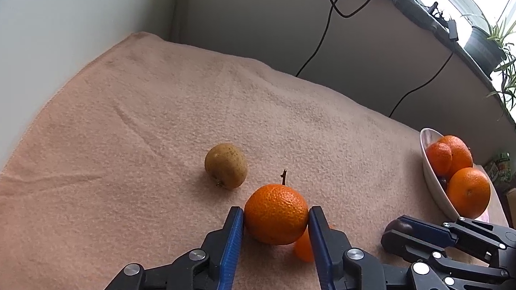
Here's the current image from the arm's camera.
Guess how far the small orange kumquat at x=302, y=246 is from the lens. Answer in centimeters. 13 cm
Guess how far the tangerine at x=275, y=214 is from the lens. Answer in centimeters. 11 cm
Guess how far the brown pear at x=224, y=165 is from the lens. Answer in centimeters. 13 cm
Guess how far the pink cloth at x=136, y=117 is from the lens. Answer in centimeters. 15 cm
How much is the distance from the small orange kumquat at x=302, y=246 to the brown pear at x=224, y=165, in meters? 0.07 m
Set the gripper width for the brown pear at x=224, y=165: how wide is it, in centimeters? 3 cm
